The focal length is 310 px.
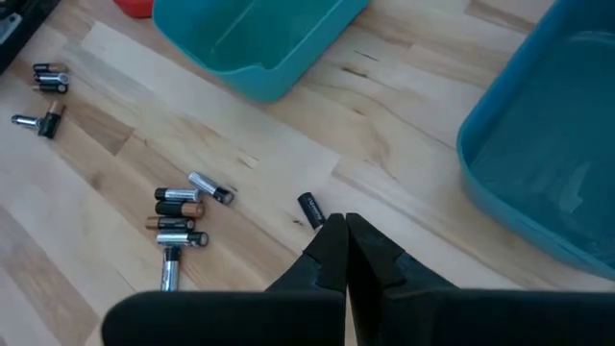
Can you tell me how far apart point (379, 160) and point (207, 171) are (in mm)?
174

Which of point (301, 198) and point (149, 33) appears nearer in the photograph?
point (301, 198)

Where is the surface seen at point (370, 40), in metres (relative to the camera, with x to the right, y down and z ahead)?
(0.059, -0.137, 0.313)

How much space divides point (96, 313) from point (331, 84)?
0.330 meters

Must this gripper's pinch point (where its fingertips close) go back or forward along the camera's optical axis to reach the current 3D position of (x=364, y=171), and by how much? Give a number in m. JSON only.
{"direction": "forward", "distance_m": 0.168}

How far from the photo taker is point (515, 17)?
280mm

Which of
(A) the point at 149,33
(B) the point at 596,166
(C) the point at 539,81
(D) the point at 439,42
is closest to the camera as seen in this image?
(B) the point at 596,166

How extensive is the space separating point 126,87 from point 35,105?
15.5 cm

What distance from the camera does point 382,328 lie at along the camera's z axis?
0.061m

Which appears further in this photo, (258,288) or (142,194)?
(142,194)

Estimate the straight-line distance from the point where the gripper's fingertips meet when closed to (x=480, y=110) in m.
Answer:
0.144

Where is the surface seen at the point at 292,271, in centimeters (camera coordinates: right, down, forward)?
(-0.4, 2.0, 6.6)

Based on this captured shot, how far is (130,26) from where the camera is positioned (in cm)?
41.7

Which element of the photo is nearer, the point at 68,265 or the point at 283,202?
the point at 283,202

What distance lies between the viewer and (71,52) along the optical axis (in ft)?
1.427

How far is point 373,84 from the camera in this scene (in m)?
0.299

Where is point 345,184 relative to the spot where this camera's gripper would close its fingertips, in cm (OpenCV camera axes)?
(2.0, -1.2, 17.0)

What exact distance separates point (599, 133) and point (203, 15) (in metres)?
0.377

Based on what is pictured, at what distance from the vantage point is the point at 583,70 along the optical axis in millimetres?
249

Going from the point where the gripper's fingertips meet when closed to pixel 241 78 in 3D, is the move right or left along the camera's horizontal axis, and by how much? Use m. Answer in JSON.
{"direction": "left", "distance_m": 0.068}

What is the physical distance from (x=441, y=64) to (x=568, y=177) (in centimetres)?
13.8

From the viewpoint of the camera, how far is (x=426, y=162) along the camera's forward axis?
0.871ft

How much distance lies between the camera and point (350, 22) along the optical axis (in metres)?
0.313

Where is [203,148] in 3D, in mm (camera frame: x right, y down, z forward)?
(-116, -30, 330)

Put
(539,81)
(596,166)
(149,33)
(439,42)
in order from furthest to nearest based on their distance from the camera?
(149,33) → (439,42) → (539,81) → (596,166)

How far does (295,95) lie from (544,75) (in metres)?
0.219

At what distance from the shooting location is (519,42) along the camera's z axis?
27.3 centimetres
